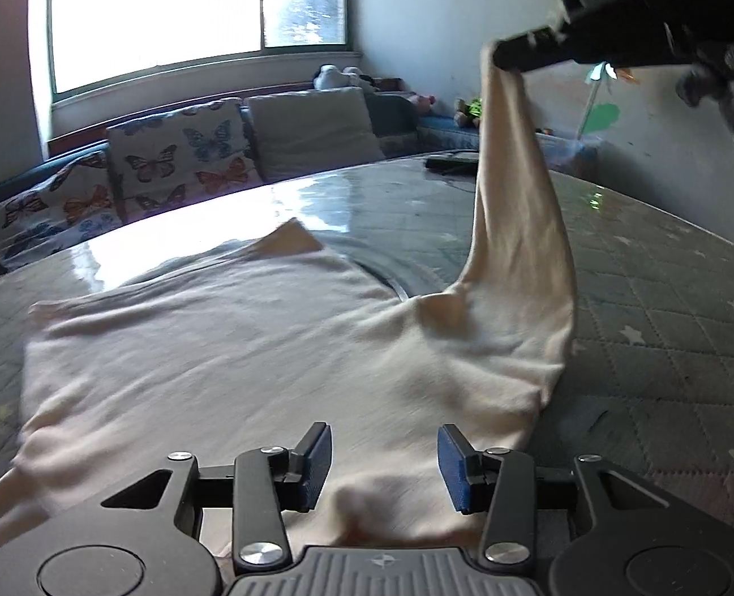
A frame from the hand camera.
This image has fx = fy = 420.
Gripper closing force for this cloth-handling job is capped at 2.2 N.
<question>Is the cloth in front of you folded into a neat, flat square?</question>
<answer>No, it isn't.</answer>
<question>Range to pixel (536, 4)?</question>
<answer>About 150.0cm.</answer>
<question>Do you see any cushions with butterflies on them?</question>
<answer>Yes, near the window.</answer>
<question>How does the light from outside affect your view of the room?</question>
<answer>The window is overexposed to bright white and causes glare on the shiny surface below it.</answer>
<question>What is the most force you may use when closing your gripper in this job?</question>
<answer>2.2 N</answer>
